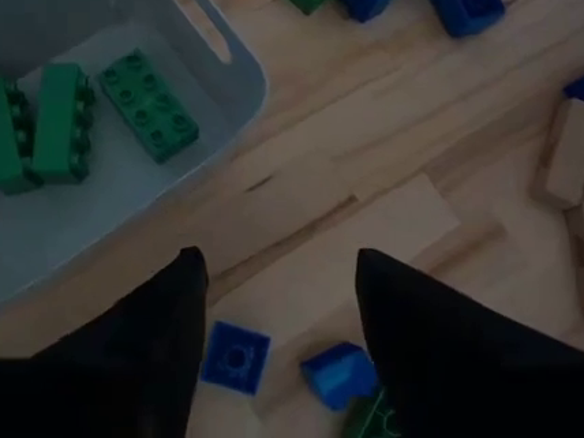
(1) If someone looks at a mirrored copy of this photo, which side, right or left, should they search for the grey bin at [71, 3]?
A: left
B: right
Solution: B: right
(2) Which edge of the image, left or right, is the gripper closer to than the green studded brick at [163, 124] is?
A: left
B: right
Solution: B: right
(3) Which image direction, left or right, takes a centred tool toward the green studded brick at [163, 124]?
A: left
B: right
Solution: A: left
